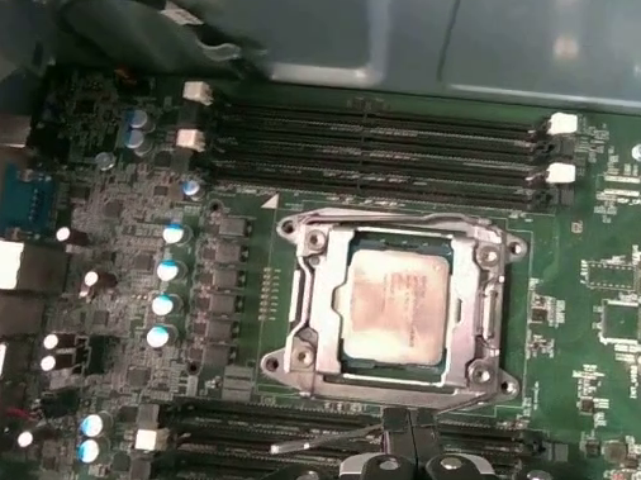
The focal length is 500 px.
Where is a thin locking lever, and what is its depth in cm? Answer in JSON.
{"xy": [336, 438], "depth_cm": 19.6}
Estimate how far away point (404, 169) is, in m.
0.210
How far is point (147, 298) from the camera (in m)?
0.205
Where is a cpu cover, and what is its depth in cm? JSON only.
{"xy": [399, 231], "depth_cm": 20.3}
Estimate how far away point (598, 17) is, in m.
0.155
